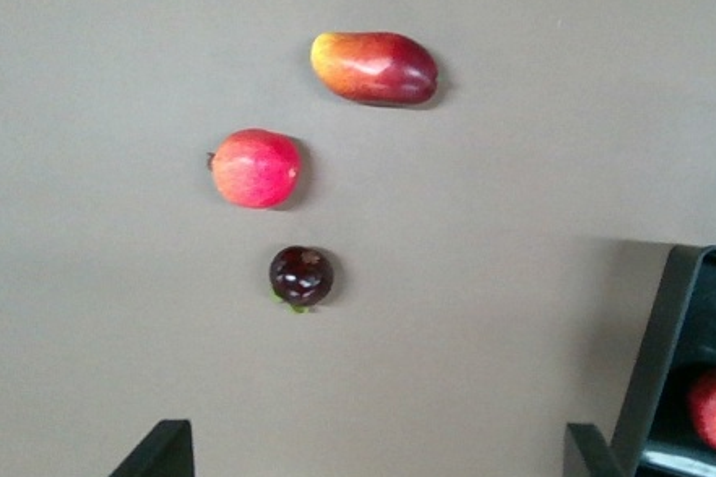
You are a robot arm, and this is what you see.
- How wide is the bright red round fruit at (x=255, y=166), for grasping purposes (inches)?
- Approximately 3.2 inches.
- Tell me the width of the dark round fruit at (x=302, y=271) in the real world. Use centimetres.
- Looks like 5.9 centimetres.
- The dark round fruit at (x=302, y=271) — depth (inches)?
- 23.2 inches.
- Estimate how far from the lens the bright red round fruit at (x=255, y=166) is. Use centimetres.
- Approximately 56.8 centimetres.
